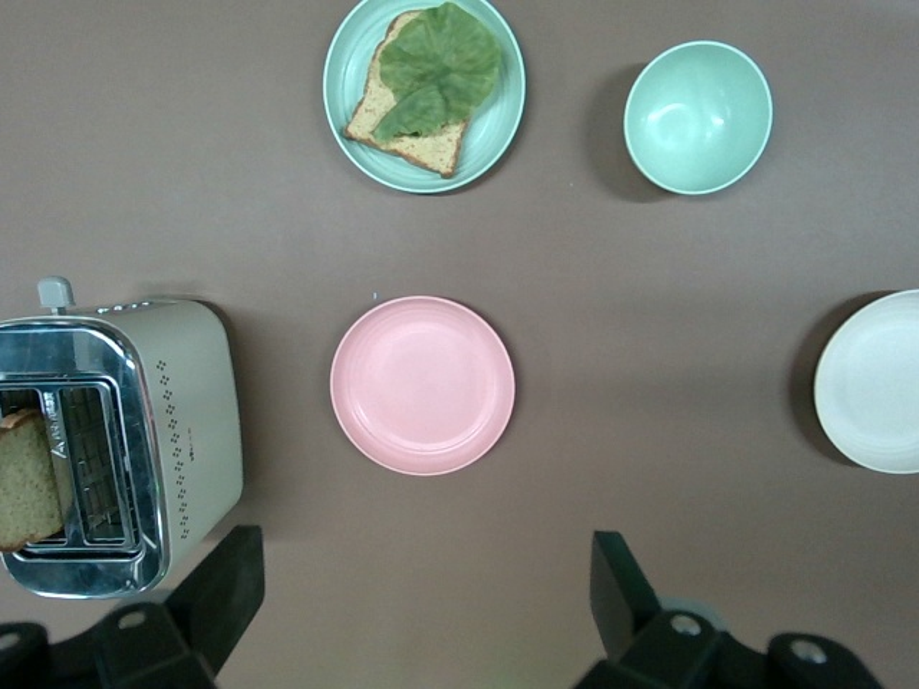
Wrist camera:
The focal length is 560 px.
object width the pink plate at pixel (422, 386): 0.20m
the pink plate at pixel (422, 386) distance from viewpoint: 0.62m
